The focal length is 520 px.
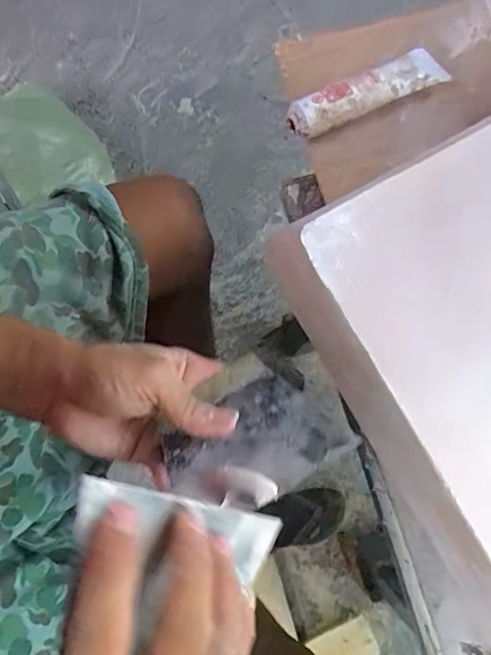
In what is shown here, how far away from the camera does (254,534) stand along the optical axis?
27.1 cm

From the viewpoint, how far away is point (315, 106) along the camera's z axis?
47.5cm

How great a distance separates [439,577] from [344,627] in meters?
0.738

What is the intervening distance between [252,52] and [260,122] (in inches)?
6.62

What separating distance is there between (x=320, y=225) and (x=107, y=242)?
0.219 metres

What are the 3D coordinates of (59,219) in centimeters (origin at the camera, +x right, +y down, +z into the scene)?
(-16.8, -9.8, 47.2)

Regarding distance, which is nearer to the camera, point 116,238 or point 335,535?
point 116,238

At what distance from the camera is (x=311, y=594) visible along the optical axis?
3.631ft

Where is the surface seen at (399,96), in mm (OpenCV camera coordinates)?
(146, -220, 498)

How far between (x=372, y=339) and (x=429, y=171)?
4.69 inches

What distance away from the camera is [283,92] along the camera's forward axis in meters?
1.306

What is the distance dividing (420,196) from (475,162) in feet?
0.131

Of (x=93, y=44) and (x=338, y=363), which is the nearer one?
(x=338, y=363)

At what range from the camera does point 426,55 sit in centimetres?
51.3

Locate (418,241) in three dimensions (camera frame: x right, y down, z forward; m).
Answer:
(0.113, -0.056, 0.342)

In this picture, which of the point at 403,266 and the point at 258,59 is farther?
the point at 258,59

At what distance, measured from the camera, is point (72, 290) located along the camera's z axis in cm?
45.7

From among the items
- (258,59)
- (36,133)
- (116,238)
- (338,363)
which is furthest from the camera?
(258,59)

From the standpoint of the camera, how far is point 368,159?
0.510 metres

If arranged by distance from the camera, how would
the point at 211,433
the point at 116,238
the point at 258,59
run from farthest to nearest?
the point at 258,59 → the point at 116,238 → the point at 211,433

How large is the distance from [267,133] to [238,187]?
0.512 feet

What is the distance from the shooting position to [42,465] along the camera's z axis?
1.570 feet

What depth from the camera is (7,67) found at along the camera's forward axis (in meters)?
1.372
